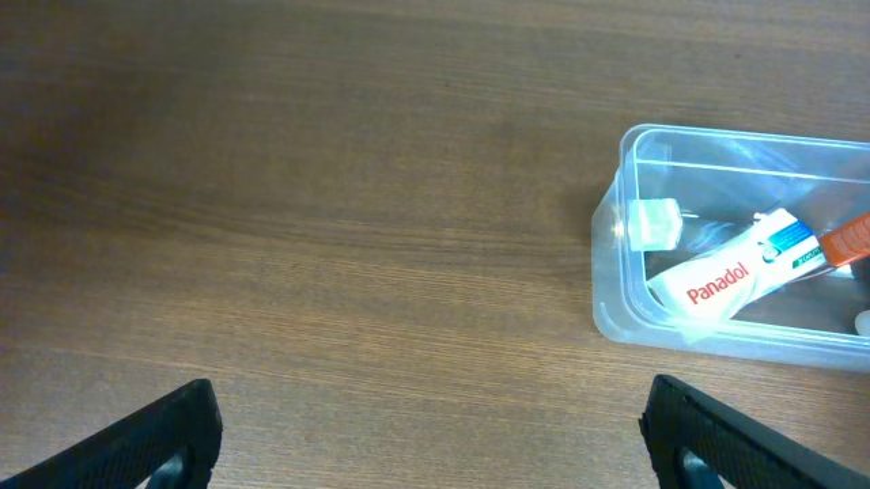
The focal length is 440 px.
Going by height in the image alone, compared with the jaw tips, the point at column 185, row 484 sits lower.
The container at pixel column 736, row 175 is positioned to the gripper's right.
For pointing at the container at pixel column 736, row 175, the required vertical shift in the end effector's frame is down.
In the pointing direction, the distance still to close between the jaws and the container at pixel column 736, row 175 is 0.232 meters.
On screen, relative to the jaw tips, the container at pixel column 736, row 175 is higher.
